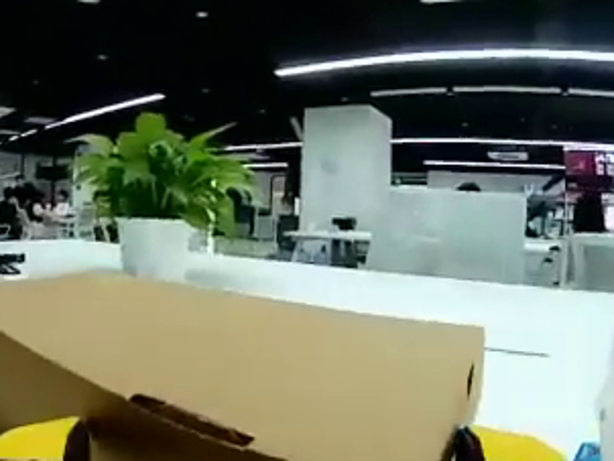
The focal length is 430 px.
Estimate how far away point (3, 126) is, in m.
4.818
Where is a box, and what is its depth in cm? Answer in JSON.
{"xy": [271, 433], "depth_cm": 9.5}
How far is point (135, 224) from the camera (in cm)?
81.0
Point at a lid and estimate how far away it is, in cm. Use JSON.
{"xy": [352, 397], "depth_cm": 11.6}
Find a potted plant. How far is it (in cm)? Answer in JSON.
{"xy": [163, 183], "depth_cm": 78.4}
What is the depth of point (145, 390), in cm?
11.7
